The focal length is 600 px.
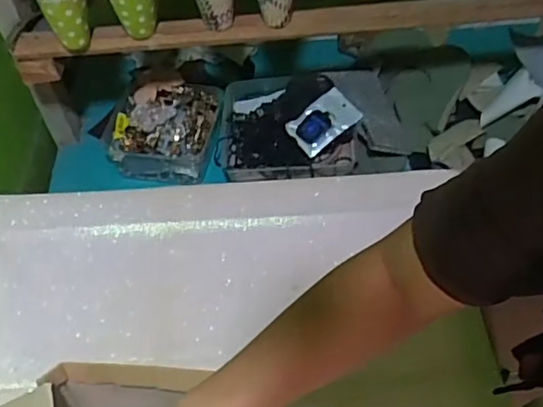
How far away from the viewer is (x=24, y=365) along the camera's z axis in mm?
614

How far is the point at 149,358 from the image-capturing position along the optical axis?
0.621m

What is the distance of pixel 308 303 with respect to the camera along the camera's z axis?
444 mm

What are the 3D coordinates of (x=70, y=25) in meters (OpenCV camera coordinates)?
(-0.237, -0.211, 0.703)

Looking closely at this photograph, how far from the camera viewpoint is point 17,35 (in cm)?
77.7

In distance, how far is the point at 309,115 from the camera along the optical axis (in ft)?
2.847

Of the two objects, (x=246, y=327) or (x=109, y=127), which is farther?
(x=109, y=127)

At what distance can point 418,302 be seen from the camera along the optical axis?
43.4cm

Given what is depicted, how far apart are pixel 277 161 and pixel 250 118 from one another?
119mm

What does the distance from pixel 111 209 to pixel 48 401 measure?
264 millimetres

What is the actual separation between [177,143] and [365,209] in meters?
0.323

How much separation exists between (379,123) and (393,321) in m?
0.492

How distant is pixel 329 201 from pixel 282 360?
12.09 inches

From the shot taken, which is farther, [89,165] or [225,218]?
[89,165]

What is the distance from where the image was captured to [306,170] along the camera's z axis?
830mm

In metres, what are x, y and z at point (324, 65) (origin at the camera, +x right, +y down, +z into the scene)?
(0.094, -0.243, 1.056)

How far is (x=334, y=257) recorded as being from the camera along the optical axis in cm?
67.8

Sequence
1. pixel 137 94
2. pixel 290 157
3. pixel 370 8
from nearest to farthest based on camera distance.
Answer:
1. pixel 370 8
2. pixel 290 157
3. pixel 137 94

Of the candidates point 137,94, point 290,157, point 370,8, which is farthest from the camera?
point 137,94

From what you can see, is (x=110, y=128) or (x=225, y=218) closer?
(x=225, y=218)

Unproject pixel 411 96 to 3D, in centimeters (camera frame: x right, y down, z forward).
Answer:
(21.2, -16.2, 91.5)

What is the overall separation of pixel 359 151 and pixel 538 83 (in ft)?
0.896

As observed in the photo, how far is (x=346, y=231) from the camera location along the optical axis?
0.686 m
